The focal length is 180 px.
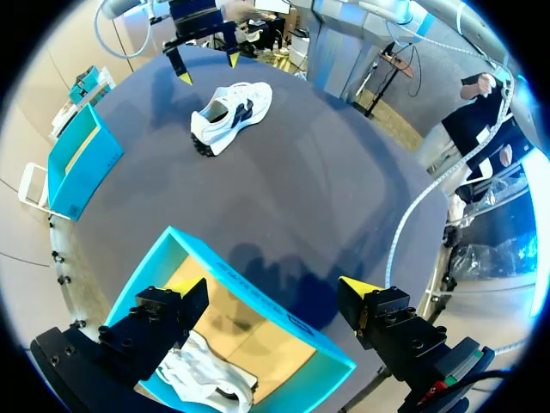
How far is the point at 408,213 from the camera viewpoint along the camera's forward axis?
434mm

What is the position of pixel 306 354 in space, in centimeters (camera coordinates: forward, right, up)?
(30.8, 7.3, -31.9)

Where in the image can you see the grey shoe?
(206, 379)

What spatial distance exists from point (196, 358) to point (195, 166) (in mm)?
440

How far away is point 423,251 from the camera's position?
1.333 feet

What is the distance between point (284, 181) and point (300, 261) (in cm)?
18.7

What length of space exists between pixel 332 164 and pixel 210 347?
534mm

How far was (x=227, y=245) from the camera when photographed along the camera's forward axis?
37.2 centimetres

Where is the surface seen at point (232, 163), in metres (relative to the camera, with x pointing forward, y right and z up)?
(0.429, -0.101, 0.117)

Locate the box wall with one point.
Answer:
(257,300)

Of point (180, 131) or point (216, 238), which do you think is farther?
point (180, 131)

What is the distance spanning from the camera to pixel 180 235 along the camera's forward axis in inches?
9.30

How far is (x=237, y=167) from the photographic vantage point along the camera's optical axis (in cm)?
42.7

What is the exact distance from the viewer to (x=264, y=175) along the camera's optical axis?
0.43 m

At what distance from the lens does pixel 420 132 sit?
5.269 feet

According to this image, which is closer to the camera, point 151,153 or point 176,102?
point 151,153

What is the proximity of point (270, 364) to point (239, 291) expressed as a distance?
24.6 cm

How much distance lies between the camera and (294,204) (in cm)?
41.1

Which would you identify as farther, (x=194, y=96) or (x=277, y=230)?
(x=194, y=96)
